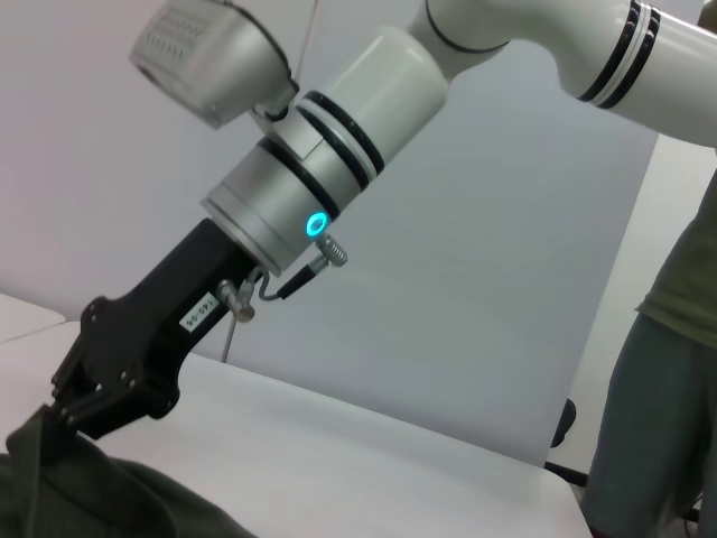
Q: Looking at this photo, would you say the person seen at (672, 371) is nearer to the camera than the point at (597, 258)?
A: No.
Q: Looking at this photo, would you say the point at (221, 413) is nearer to the camera than the point at (430, 334)?
A: Yes.
Q: Compute the norm of the vector from the point at (430, 334) to the point at (124, 234). Roughly is fine.
A: ~0.38 meters.
Q: Say the depth of the point at (365, 195). Roughly is fine.
A: ~0.77 meters.
Q: Does the gap between the lens and the point at (201, 195) exceed 0.36 meters?
A: Yes.
Q: What is the distance between the camera and the point at (378, 267)? Roughly is fine.
A: ~0.78 meters.
